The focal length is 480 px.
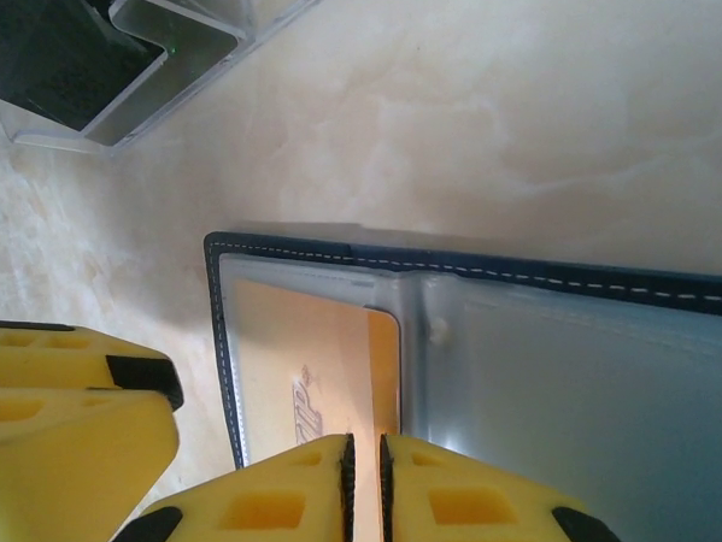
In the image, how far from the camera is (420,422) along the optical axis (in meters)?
0.099

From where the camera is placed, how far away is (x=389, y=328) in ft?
0.319

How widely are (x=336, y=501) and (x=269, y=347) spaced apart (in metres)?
0.066

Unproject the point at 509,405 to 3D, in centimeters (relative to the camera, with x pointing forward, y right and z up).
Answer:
(8.8, 2.8, -2.5)

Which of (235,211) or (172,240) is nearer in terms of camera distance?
(235,211)

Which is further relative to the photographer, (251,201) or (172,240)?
(172,240)

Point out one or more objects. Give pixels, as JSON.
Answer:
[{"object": "clear tray", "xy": [185, 57]}]

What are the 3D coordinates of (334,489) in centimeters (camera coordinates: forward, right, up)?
(6.8, -0.4, -3.2)

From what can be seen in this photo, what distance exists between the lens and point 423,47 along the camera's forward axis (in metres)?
0.089

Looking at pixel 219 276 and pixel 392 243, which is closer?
pixel 392 243

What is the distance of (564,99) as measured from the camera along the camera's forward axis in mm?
75

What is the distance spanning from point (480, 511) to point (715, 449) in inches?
1.41

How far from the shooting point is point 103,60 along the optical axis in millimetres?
126

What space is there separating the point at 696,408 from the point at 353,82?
0.086 meters

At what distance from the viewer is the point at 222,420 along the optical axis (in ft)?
0.547

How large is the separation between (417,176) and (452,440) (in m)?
0.054

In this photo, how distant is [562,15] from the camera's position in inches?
2.87

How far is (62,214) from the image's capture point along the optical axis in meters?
0.227
